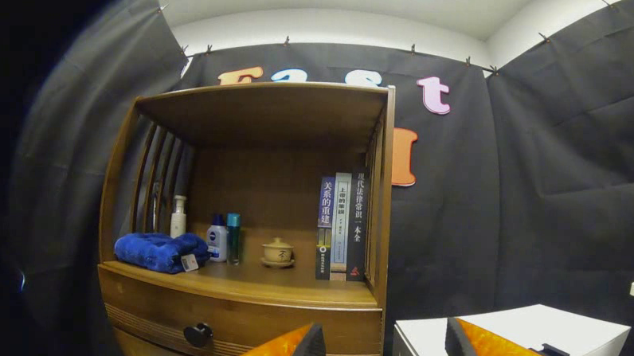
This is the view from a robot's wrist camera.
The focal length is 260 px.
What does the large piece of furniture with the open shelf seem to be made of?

It seems to be made of wood.

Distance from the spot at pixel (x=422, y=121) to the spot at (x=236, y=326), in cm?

That's roughly 124.0 cm.

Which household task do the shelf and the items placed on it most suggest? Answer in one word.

Tidying

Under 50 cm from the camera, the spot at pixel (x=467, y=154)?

no

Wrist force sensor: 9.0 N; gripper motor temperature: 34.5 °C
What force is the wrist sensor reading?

The wrist force sensor reads 9.0 N.

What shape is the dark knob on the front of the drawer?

The knob looks round.

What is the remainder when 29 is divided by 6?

It is 5

